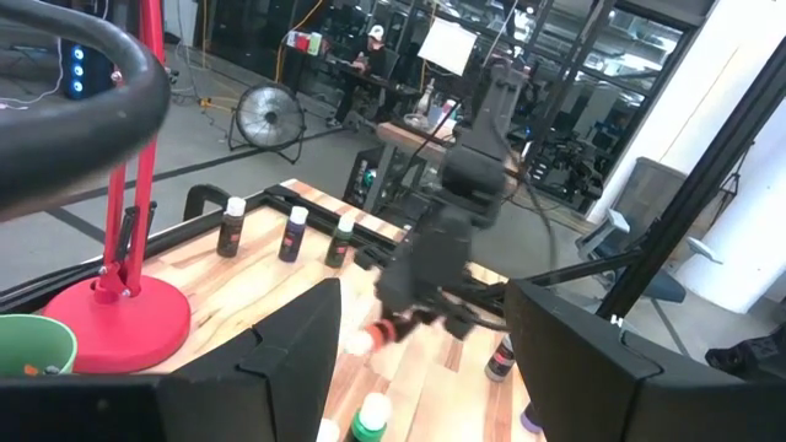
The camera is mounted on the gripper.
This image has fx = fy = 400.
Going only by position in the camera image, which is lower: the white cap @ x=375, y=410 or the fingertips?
The white cap @ x=375, y=410
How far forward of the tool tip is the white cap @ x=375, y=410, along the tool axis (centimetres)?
Roughly 20.0 centimeters
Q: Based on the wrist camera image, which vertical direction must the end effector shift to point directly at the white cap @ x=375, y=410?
Down
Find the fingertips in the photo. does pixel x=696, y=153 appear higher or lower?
Higher
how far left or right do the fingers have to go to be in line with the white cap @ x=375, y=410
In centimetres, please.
Left by 3.0 centimeters
